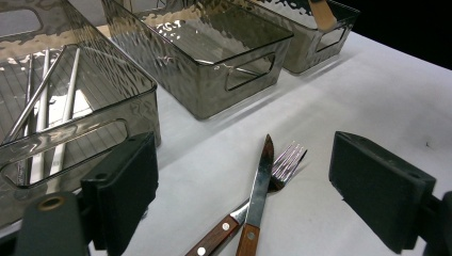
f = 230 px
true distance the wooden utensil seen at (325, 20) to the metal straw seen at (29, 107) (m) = 0.32
